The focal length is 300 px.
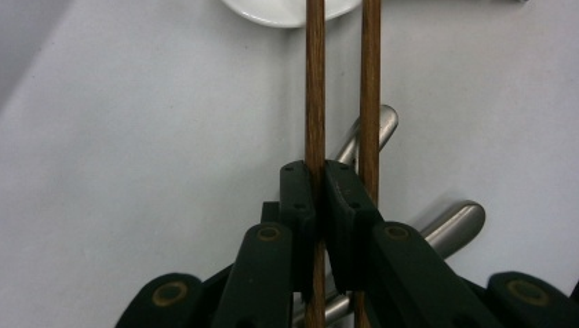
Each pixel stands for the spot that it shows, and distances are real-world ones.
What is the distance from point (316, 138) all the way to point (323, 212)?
0.03m

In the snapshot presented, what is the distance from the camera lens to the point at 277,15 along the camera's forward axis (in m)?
0.10

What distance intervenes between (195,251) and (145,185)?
3.0 centimetres

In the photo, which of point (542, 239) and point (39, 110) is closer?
point (39, 110)

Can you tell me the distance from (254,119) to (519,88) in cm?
11.5

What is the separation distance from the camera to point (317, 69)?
108 millimetres

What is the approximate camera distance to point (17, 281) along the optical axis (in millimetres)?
102

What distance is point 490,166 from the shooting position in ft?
0.42

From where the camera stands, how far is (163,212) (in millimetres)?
109

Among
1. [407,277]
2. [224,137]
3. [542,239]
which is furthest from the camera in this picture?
[542,239]

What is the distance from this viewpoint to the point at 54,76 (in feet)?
0.34

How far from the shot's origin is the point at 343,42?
117 millimetres

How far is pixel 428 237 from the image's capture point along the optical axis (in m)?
0.12

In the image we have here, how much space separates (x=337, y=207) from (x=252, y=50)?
0.07m

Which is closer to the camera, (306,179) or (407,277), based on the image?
(407,277)

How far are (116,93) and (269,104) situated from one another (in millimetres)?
55

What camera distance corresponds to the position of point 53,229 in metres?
0.10

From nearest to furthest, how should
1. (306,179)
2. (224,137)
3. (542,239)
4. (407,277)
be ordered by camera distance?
(407,277), (306,179), (224,137), (542,239)

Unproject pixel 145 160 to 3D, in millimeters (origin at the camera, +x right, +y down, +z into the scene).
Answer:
(-52, -1, 108)

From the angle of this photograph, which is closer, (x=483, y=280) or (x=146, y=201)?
(x=146, y=201)

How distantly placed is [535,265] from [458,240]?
4.5 cm

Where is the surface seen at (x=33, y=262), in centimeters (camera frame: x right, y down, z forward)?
(-8.9, 3.4, 10.3)

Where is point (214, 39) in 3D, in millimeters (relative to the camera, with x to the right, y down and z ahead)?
(-28, -46, 110)
